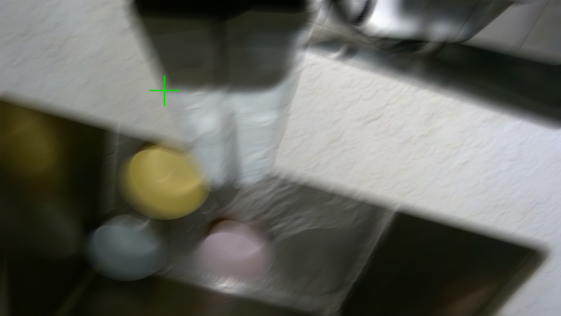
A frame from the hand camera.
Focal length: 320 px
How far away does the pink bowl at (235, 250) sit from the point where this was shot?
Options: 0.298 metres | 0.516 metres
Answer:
0.516 metres
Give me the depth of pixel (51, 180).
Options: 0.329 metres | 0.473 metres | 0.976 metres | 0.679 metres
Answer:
0.329 metres
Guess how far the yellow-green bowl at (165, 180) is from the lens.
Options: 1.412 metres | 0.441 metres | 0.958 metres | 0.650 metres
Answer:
0.441 metres
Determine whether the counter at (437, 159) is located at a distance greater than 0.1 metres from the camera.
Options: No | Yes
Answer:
Yes
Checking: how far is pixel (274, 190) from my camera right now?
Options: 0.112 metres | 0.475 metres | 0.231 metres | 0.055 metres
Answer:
0.475 metres
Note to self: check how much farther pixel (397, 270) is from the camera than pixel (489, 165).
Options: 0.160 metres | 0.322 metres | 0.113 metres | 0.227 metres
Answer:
0.227 metres
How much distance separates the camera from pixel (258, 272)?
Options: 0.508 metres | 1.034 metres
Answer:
0.508 metres
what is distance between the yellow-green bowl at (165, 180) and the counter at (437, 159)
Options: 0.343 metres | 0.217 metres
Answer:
0.343 metres
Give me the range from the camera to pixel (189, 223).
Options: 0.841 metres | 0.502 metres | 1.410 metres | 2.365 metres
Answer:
0.502 metres
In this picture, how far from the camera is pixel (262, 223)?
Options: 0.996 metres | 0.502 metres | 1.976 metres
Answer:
0.502 metres
